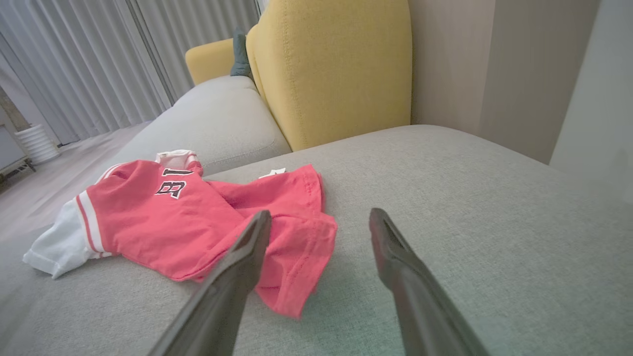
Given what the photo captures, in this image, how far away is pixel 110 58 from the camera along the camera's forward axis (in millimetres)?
2856

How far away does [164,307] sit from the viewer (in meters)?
0.202

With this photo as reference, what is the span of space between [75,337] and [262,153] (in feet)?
1.636

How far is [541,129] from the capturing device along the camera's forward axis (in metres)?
0.520

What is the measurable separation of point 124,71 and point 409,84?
12.406 feet

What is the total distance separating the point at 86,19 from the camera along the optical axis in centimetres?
262.2

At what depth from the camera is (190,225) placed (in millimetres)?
234

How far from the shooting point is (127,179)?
0.307 m

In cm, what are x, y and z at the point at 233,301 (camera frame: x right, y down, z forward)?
(-2.4, 3.0, 7.1)

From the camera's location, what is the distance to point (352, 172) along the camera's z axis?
335mm

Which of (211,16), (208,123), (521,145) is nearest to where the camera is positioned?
(521,145)

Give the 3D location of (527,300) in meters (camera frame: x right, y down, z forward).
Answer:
(0.148, 0.072, 0.165)

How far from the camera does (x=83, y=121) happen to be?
121.78 inches

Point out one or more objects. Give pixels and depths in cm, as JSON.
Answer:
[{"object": "yellow back cushion", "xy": [337, 69], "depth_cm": 50.5}]

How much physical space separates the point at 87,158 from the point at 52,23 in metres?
1.835

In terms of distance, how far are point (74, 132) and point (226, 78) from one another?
2626 millimetres

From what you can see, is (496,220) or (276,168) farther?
(276,168)

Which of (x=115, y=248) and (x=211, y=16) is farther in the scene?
(x=211, y=16)
